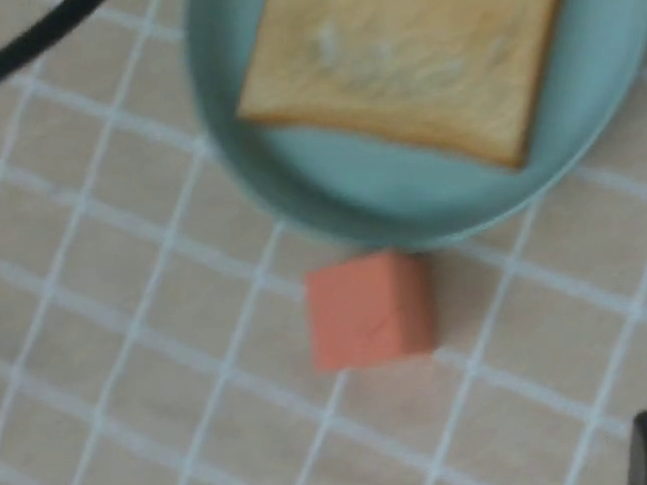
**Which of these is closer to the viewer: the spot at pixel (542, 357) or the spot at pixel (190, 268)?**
spot at pixel (542, 357)

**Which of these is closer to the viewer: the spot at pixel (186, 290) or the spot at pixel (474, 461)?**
spot at pixel (474, 461)

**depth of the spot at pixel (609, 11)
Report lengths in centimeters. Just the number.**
32.1

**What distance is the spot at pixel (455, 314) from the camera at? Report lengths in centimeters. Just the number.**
34.0

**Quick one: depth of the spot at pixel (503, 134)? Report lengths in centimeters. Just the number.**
32.1

